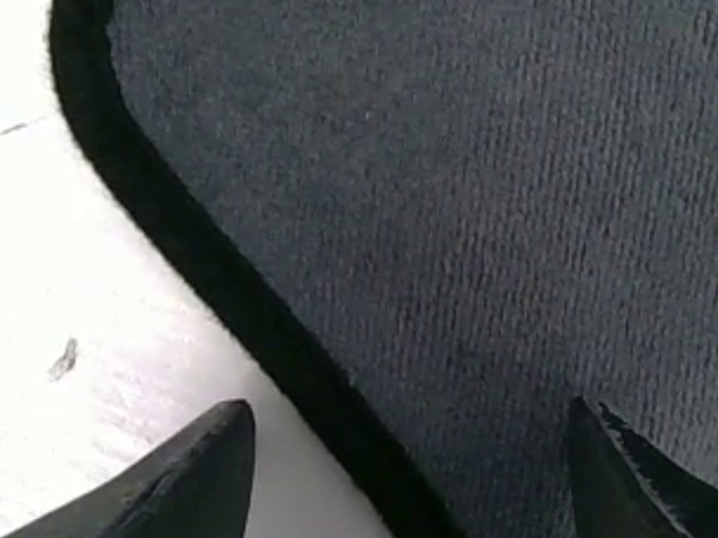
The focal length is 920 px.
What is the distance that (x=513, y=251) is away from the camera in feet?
0.496

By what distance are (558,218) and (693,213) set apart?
0.076 feet

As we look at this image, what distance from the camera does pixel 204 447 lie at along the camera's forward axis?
0.122 m

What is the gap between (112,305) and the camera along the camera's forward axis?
154 millimetres

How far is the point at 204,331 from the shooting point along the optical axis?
15.4cm

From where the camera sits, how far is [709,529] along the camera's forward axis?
0.089 meters

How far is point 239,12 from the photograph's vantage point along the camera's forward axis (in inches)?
5.91

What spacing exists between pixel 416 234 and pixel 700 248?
0.048 metres

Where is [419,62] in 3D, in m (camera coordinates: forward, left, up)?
(0.150, -0.010, 0.034)

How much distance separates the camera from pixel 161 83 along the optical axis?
15.1 cm

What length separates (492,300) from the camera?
15.2 centimetres

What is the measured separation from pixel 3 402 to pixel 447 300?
0.074 m

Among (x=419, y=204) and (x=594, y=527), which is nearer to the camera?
(x=594, y=527)

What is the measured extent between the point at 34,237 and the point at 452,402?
73 mm

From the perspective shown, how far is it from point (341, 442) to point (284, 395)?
12 mm

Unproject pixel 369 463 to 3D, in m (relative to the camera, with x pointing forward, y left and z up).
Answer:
(0.154, -0.002, -0.032)

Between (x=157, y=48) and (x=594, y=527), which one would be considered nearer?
(x=594, y=527)

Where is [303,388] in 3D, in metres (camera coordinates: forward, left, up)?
(0.154, 0.009, -0.020)

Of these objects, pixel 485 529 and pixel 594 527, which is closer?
pixel 594 527

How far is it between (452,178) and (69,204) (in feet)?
0.202

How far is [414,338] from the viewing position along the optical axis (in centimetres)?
15.3
